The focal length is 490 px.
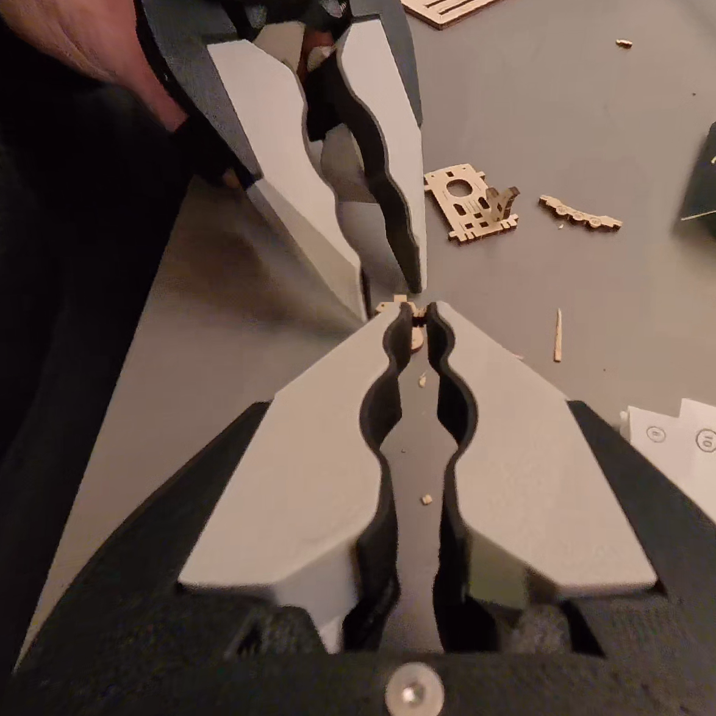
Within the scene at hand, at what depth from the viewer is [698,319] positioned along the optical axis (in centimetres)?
20.1

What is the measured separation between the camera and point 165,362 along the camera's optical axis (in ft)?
0.667

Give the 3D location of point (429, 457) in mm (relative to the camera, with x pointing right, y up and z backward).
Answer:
(27, -36, -178)

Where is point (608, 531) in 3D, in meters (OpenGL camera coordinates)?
(0.036, -0.025, -0.066)

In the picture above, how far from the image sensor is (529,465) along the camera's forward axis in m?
0.078

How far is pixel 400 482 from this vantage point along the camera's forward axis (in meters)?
0.174

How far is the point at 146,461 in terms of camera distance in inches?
7.21

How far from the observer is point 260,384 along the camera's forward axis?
19.6 cm

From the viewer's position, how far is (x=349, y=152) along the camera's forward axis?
20.7cm

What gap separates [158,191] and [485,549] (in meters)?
0.246

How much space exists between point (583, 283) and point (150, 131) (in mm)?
234

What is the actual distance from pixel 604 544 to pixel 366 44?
186mm

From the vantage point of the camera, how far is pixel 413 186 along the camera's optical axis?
19.3 centimetres

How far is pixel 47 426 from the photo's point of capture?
0.193 meters

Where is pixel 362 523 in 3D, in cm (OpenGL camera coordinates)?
(0.1, -2.4, -7.2)
